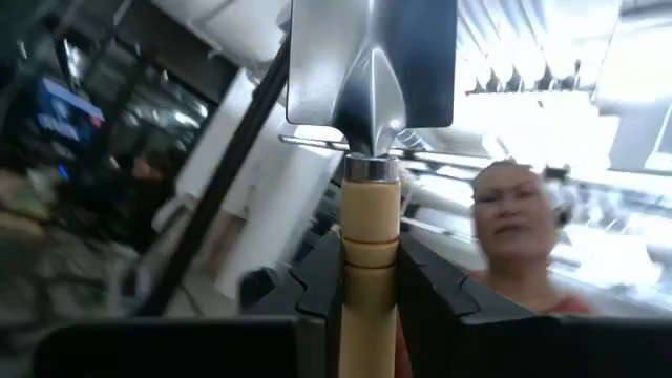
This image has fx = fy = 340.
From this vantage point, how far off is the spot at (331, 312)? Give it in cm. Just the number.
6.4

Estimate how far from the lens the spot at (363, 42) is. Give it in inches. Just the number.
3.7

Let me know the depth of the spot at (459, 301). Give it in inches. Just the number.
2.4

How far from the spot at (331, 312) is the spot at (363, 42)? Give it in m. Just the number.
0.071

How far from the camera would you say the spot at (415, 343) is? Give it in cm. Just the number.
7.8

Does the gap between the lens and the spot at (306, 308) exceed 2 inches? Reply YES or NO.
YES

